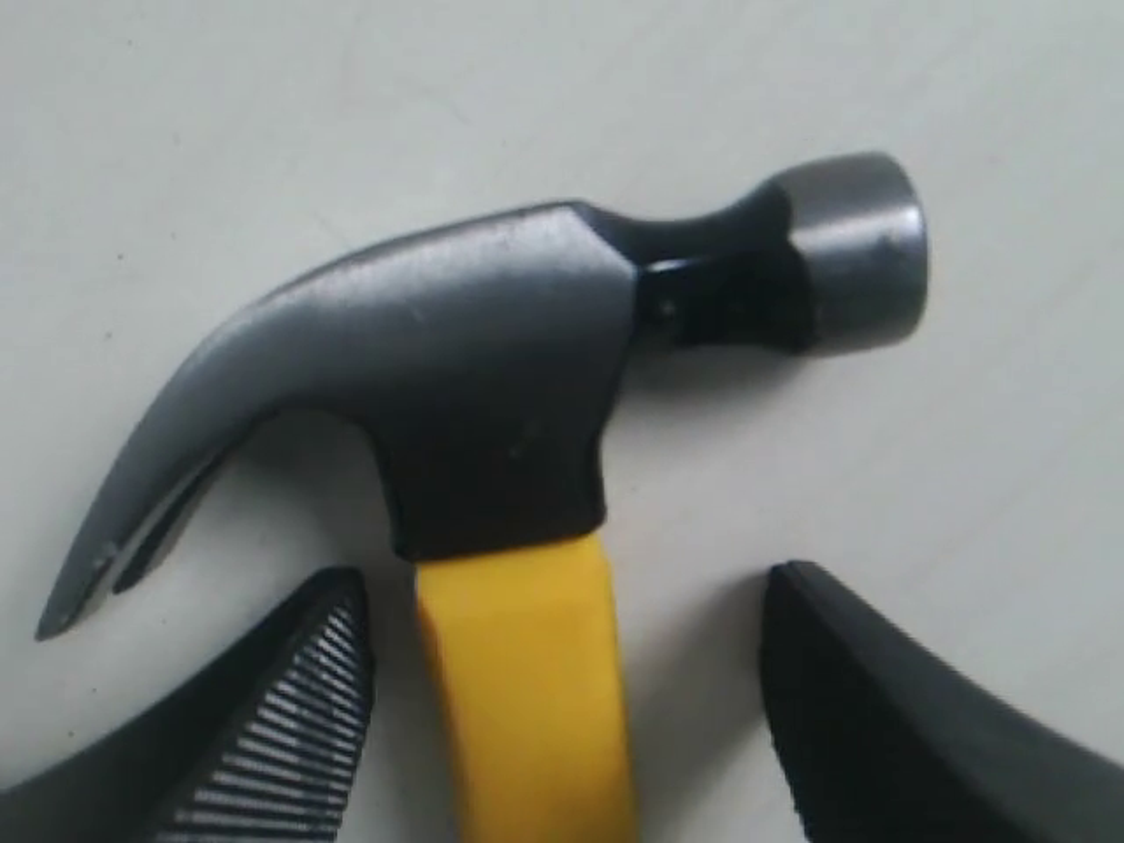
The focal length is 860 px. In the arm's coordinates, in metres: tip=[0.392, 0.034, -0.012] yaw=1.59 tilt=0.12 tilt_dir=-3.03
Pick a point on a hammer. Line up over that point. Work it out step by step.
Hammer: pixel (475, 341)
Where the gripper would land: (570, 631)
Offset right in the picture ~ -0.011 m
Offset up in the picture ~ 0.043 m
Picture right, in the arm's axes = (cos(yaw), sin(yaw)) = (cos(1.59), sin(1.59)) = (-0.019, 1.000)
Picture up, in the arm's axes = (-sin(yaw), cos(yaw)) = (-1.000, -0.019)
Move = offset right * picture right + offset up * picture up = -0.011 * (-0.019, 1.000) + 0.043 * (-1.000, -0.019) = (-0.043, -0.012) m
Target = tip + move = (0.392, 0.034) + (-0.043, -0.012) = (0.349, 0.022) m
Distance to move = sqrt((-0.043)**2 + (-0.012)**2) = 0.045 m
Lined up before the move (within 0.02 m)? 0.045 >= 0.02, so no
